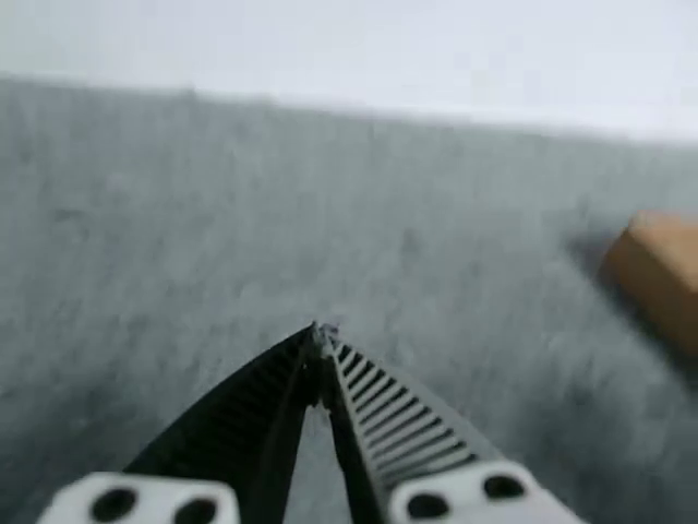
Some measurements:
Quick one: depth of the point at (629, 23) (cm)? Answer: 41.9 centimeters.
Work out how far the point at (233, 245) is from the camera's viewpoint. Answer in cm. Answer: 27.9 centimeters.
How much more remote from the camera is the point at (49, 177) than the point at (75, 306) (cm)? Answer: 6.4 centimeters.
